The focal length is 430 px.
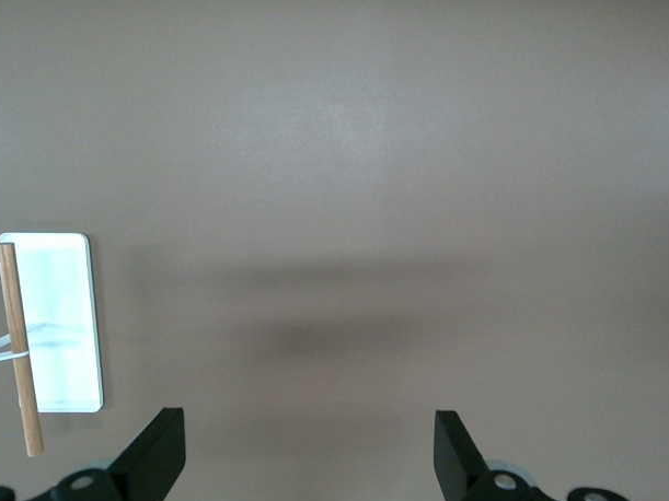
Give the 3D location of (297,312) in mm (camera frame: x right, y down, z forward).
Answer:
(-48, 80, 551)

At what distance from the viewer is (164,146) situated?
517 mm

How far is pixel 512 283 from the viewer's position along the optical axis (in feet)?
1.788

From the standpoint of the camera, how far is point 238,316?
0.551m

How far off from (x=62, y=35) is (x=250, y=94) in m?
0.225

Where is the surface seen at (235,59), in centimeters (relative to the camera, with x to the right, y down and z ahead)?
(-11.6, -22.4, 50.1)

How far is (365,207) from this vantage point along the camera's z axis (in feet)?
1.736

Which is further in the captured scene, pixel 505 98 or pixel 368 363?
pixel 368 363

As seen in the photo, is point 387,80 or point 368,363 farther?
point 368,363

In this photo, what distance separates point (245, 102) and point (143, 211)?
0.606 ft

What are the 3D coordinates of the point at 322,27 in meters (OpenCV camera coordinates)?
(-0.014, -0.259, 0.496)

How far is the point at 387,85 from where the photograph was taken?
1.661ft

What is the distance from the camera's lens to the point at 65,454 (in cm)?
58.2

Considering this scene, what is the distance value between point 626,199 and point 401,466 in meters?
0.463

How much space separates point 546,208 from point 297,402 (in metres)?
0.412

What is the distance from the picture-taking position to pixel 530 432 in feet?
1.899

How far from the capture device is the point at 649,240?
0.536m

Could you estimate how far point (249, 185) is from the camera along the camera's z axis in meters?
0.524

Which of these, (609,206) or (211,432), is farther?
(211,432)

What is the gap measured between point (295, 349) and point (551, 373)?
347mm

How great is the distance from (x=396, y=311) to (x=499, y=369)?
0.536 ft
